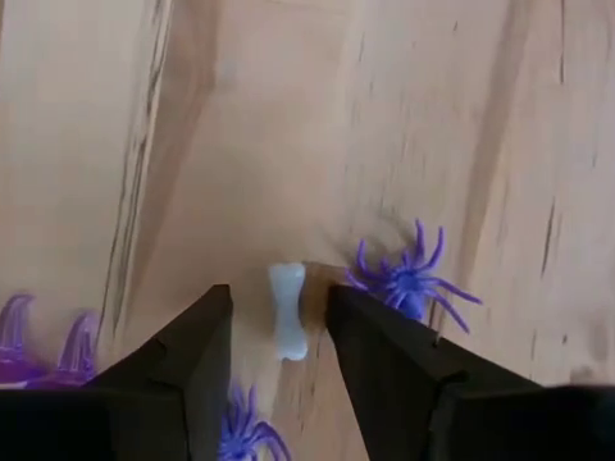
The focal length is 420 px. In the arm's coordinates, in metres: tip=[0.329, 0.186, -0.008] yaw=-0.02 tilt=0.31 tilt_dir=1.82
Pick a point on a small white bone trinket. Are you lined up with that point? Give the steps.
Small white bone trinket: pixel (286, 311)
Going straight down, the gripper lands at: (290, 300)
Offset right in the picture: about -0.001 m
Offset up in the picture: about -0.003 m
Picture right, in the arm's axes = (cos(yaw), sin(yaw)) = (cos(-0.02), sin(-0.02)) = (1.000, -0.020)
Picture up, in the arm's axes = (-sin(yaw), cos(yaw)) = (0.020, 1.000)
Move = offset right * picture right + offset up * picture up = -0.001 * (1.000, -0.020) + (-0.003) * (0.020, 1.000) = (-0.001, -0.003) m
New position = tip + move = (0.329, 0.186) + (-0.001, -0.003) = (0.328, 0.183) m
Length of the move = sqrt((-0.001)^2 + (-0.003)^2) = 0.003 m
Lined up (within 0.02 m)? 0.003 < 0.02, so yes
